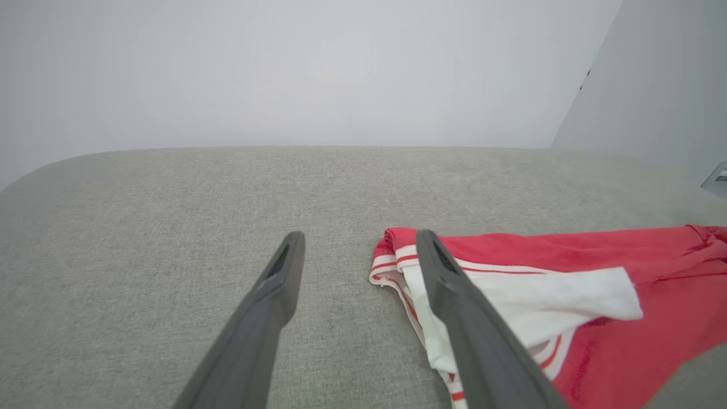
depth of pixel 138,73 ... 460 mm.
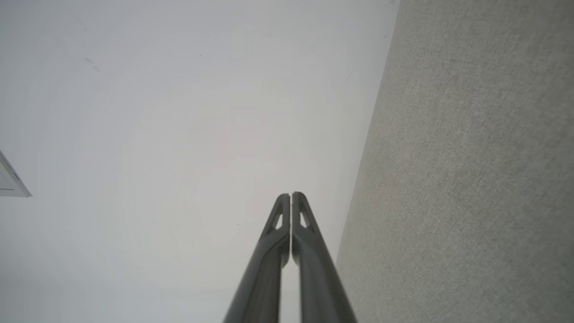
depth of pixel 511,36 ... 134 mm.
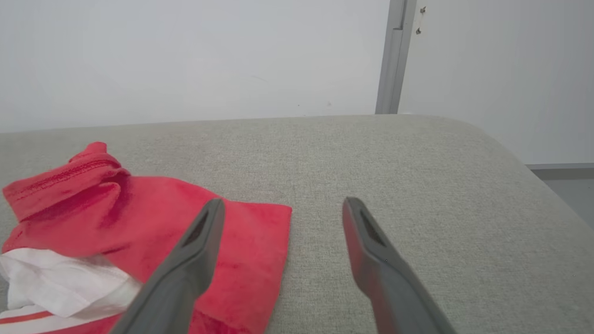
depth of pixel 152,169 ... 323 mm.
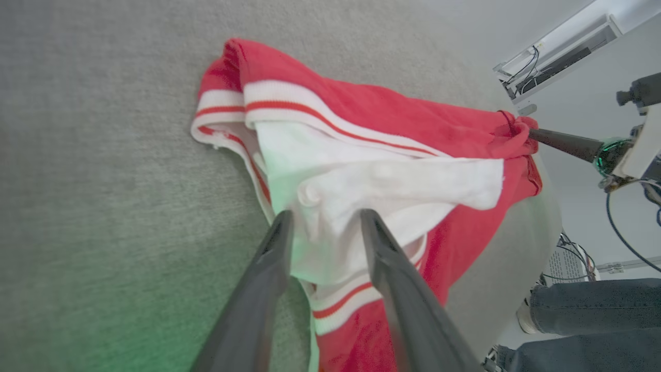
depth of pixel 595,358 ... 446 mm.
